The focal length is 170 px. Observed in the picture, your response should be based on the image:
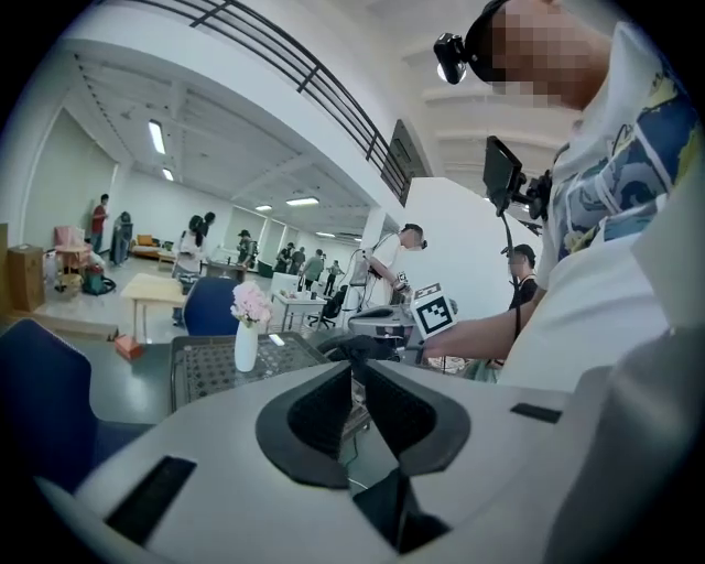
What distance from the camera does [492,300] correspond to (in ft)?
8.47

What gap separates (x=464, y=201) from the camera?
3.00 meters

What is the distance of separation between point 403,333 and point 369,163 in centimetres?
316.1

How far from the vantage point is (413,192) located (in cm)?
360.6

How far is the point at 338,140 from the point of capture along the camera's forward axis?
178.9 cm

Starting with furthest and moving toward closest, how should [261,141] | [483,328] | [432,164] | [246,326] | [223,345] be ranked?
[432,164] → [261,141] → [223,345] → [246,326] → [483,328]

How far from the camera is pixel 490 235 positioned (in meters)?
2.70

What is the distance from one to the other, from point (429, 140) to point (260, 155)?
4.52m

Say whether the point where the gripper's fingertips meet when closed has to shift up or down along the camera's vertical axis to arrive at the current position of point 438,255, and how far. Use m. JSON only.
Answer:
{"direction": "up", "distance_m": 0.564}

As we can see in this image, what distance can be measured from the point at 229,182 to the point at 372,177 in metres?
4.11

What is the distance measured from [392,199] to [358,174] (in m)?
1.22

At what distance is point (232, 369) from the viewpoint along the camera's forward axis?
0.48 m

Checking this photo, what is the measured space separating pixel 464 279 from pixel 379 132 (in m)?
3.24

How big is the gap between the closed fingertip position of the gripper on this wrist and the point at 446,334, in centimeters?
23.8

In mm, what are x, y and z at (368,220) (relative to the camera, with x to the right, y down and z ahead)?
(286, -1148, 3122)

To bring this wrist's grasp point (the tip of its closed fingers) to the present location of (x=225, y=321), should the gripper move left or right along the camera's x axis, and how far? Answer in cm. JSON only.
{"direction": "left", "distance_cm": 80.6}

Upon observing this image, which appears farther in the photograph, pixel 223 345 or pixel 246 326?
pixel 223 345

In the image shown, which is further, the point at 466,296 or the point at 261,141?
the point at 466,296

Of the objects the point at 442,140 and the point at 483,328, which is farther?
the point at 442,140

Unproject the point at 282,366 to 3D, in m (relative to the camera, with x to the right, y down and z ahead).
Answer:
(-0.292, 0.356, 0.609)

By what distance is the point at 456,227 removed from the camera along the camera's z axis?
3.05 metres

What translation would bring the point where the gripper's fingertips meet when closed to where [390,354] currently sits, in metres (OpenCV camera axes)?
(0.215, 0.399, 0.839)

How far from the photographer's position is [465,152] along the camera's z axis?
3917mm

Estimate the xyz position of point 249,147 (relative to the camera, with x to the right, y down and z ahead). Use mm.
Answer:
(-1735, -2215, 2058)

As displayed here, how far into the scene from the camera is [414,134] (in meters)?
3.35

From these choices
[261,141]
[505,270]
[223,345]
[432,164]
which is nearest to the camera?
[223,345]

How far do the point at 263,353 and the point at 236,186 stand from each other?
546.3 centimetres
